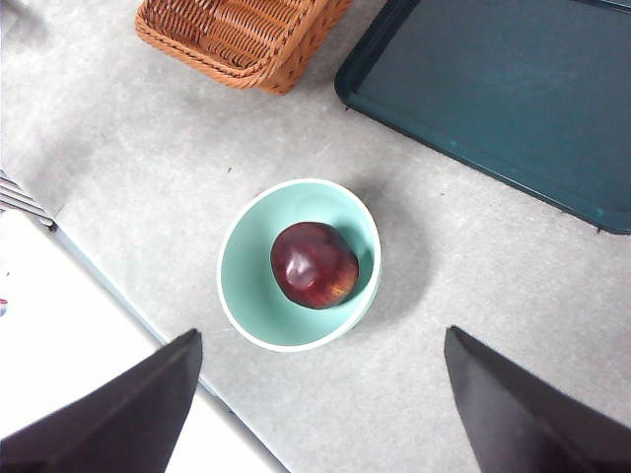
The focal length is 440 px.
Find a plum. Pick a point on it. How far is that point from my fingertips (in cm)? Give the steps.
Where the fingertips would meet: pixel (326, 341), depth: about 12.3 cm
Plum: pixel (314, 264), depth: about 28.5 cm
Forward = object depth - fingertip depth = 28.5 - 12.3 = 16.2 cm
Right of the fingertips: about -0.7 cm
Down from the fingertips: about -1.1 cm
Distance = sqrt(forward^2 + right^2 + down^2) = sqrt(16.2^2 + (-0.7)^2 + (-1.1)^2) = 16.3 cm
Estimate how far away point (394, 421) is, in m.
0.30
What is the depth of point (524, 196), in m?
0.31
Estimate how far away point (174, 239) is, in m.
0.42
